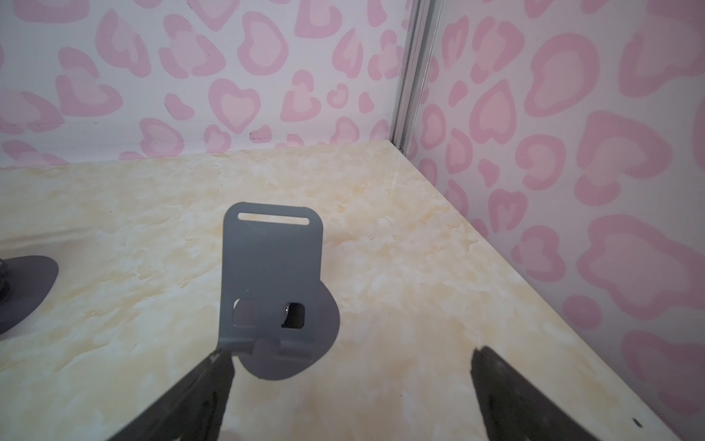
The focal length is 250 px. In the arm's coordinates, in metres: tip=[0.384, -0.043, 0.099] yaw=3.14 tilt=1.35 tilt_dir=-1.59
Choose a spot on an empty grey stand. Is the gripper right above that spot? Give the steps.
Empty grey stand: pixel (271, 267)
Spot straight below the gripper: (338, 430)
Gap right in the picture: about -0.043 m
Gap up in the picture: about 0.054 m
Picture right, in the arm's axes = (cos(yaw), sin(yaw)) = (cos(3.14), sin(3.14)) = (-1.000, 0.002)
Picture up, in the arm's axes = (-sin(yaw), cos(yaw)) = (-0.002, -1.000)
Move = gap right * picture right + gap up * picture up = -0.043 * (-1.000, 0.002) + 0.054 * (-0.002, -1.000) = (0.043, -0.054) m
New position = tip + move = (0.384, -0.043) + (0.043, -0.054) = (0.427, -0.097) m
Length of the move = sqrt(0.043^2 + (-0.054)^2) = 0.069 m
Lined up (within 0.02 m)? 0.069 >= 0.02, so no
